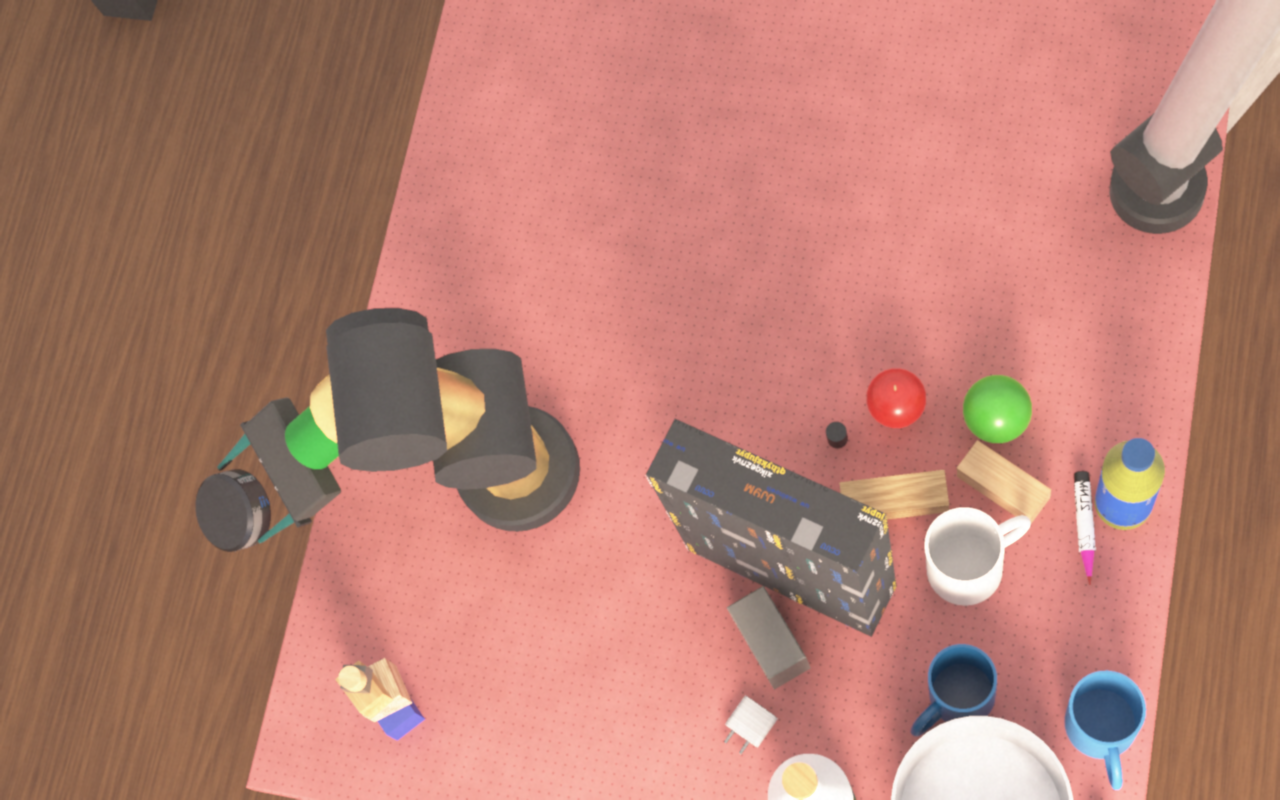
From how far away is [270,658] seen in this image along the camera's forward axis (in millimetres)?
3052

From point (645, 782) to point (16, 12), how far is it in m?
2.231

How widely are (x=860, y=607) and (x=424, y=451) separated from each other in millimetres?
444

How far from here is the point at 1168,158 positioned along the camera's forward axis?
191.6cm

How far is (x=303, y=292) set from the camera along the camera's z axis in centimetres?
324.6

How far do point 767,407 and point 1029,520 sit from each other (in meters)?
0.315

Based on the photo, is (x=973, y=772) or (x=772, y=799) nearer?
(x=772, y=799)

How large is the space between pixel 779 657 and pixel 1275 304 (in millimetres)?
1416

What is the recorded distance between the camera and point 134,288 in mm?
3300

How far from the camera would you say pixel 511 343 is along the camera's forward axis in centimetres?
213.7

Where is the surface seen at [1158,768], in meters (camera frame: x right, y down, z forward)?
(0.755, 0.537, 2.785)

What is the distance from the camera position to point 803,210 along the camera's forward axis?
2.131m

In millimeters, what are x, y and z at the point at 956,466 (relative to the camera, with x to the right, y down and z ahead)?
(333, 70, 2013)

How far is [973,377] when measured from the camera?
204.0 centimetres

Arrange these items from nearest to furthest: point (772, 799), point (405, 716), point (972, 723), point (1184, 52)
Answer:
point (772, 799)
point (972, 723)
point (405, 716)
point (1184, 52)

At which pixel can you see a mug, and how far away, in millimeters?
(1105, 719), 1904 millimeters

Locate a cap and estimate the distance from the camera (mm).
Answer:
(836,434), 2017 mm

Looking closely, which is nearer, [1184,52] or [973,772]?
[973,772]

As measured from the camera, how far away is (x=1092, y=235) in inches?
81.43
